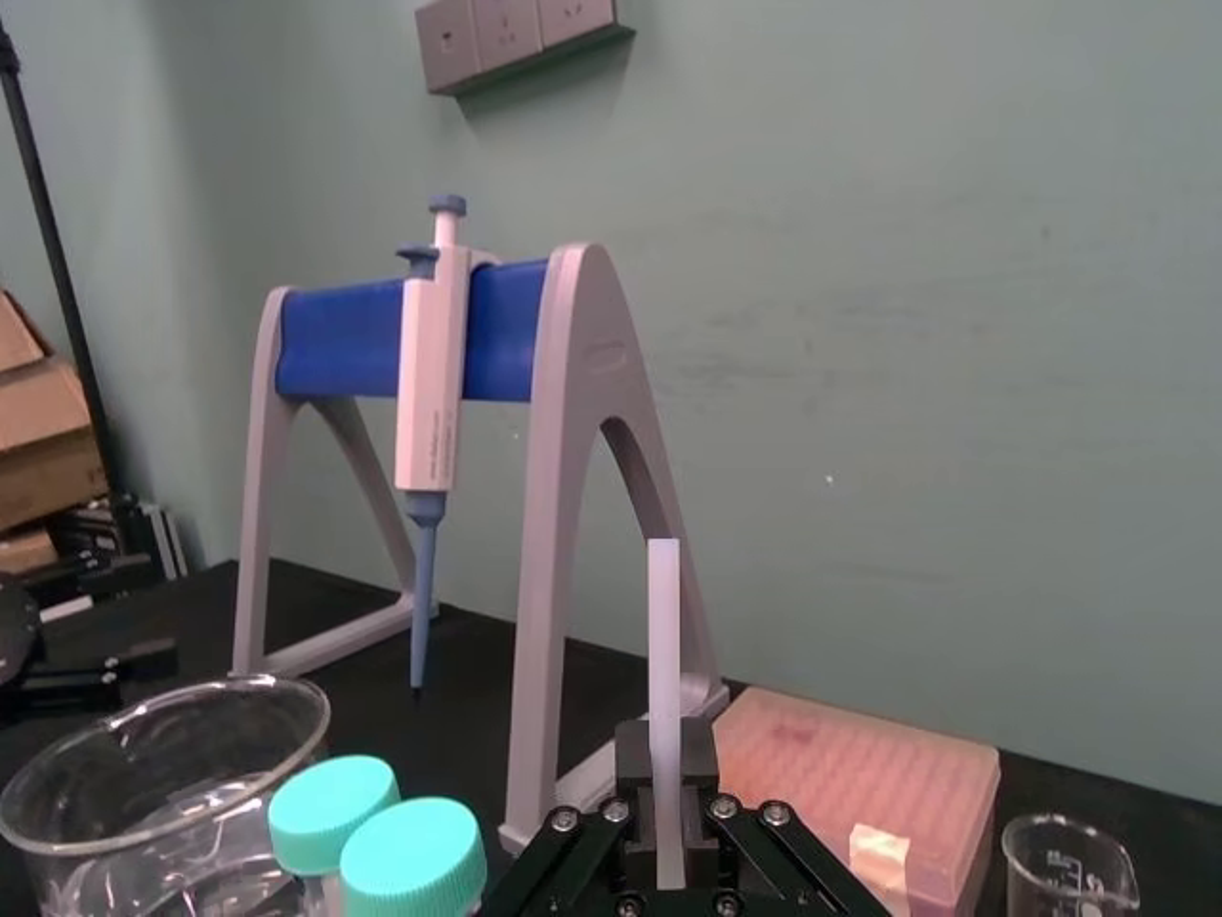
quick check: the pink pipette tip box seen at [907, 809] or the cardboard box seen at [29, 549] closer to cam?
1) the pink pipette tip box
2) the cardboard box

1

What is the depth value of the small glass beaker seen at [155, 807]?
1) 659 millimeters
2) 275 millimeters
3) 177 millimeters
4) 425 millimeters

2

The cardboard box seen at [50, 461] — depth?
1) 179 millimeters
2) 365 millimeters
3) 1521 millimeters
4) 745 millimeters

3

